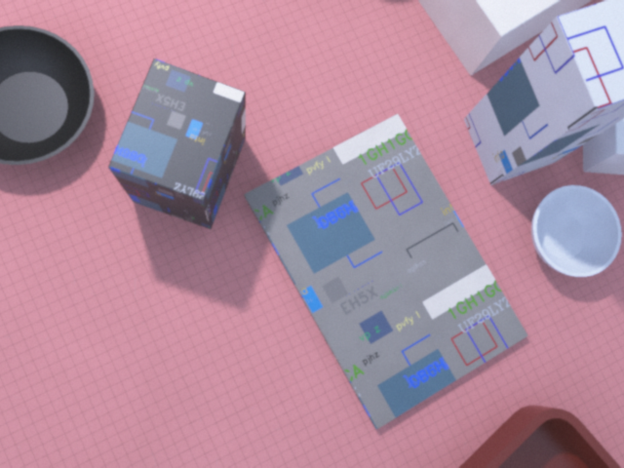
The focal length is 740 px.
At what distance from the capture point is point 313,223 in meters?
0.642

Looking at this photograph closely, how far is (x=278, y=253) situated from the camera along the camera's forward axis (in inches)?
25.06

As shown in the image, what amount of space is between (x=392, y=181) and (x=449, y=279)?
0.330 ft

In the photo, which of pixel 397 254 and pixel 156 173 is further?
pixel 397 254

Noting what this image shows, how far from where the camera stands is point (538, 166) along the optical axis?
2.170 ft

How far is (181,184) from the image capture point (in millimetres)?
527

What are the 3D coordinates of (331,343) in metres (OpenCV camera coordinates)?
(0.016, 0.093, 0.626)

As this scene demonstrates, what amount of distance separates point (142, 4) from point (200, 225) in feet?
0.689

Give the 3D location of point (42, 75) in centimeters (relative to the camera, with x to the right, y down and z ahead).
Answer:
(-23.3, -13.7, 64.9)

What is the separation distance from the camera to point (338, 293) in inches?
24.96

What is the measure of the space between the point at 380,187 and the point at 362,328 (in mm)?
125

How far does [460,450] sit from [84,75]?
1.482ft

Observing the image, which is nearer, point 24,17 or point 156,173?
point 156,173

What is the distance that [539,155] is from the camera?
1.926ft

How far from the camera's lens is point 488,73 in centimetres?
69.1

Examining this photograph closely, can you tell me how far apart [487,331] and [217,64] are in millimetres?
339

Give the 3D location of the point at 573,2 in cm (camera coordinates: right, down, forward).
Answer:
(23.9, -21.2, 66.2)

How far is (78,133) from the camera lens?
24.05 inches

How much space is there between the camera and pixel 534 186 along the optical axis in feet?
2.218

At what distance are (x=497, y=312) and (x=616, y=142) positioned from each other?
179 millimetres
